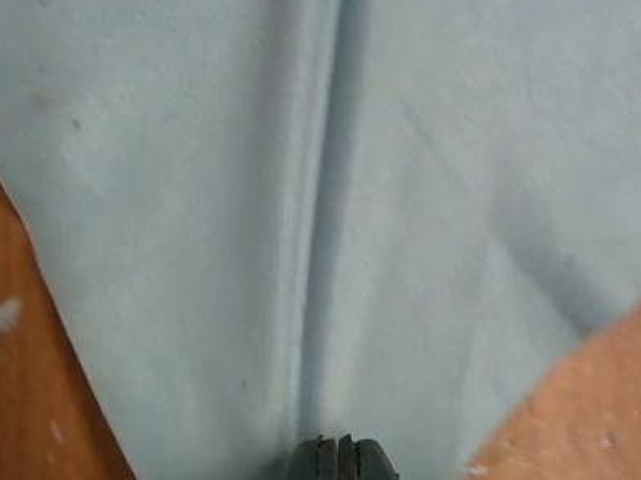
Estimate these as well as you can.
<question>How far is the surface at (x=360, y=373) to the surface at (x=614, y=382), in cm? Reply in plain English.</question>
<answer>The estimated distance from the surface at (x=614, y=382) to the surface at (x=360, y=373) is 4 centimetres.</answer>
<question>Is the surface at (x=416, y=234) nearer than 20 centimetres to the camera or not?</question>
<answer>yes</answer>
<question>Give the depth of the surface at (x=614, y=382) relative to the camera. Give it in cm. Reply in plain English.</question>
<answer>By my estimate, the surface at (x=614, y=382) is 10 centimetres from the camera.</answer>
